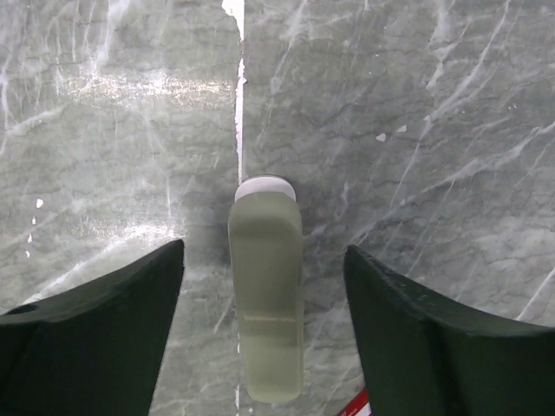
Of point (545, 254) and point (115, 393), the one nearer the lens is point (115, 393).
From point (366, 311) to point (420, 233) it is 3.4 inches.
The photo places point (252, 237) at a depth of 5.0 inches.
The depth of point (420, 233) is 7.1 inches.
